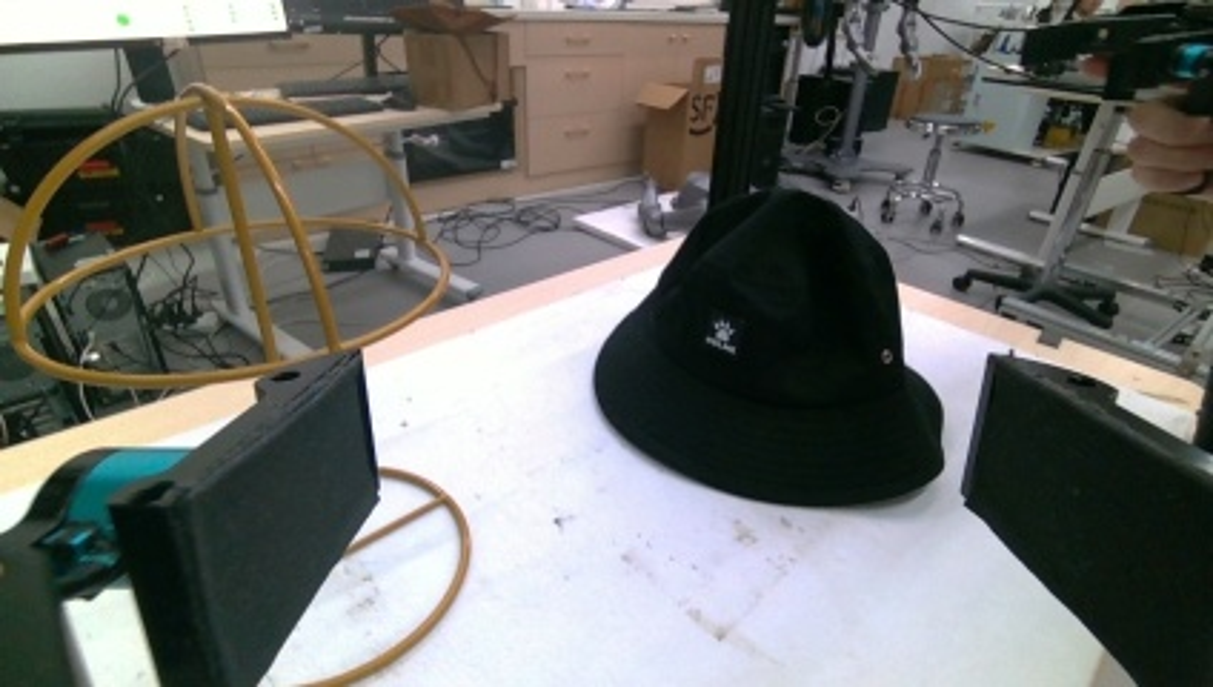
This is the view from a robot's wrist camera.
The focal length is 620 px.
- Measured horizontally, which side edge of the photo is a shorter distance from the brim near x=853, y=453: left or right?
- right
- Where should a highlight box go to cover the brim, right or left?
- right
